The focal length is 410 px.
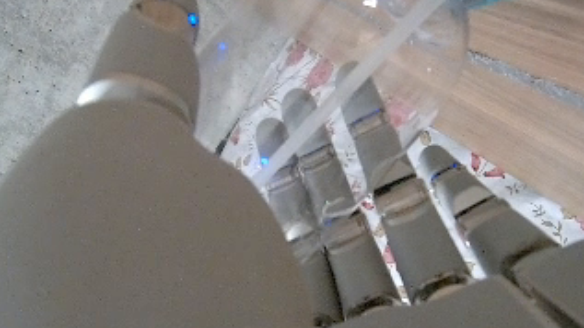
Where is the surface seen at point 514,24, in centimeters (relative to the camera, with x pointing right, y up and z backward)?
(11.9, 6.7, -22.7)

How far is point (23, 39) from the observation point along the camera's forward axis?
70.5 cm

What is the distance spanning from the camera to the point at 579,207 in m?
0.412

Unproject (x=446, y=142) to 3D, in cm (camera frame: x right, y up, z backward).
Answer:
(21.8, 2.5, -58.2)

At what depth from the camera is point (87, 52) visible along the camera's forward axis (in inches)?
30.12

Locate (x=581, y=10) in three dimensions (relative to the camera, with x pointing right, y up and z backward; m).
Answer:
(0.122, 0.059, -0.181)

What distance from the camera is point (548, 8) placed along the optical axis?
195mm

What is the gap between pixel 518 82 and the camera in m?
0.278

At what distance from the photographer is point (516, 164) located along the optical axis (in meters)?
0.446

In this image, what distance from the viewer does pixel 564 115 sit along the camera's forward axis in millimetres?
271

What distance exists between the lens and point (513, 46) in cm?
24.9

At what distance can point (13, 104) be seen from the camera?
2.415 ft

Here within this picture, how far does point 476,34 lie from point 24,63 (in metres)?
0.731
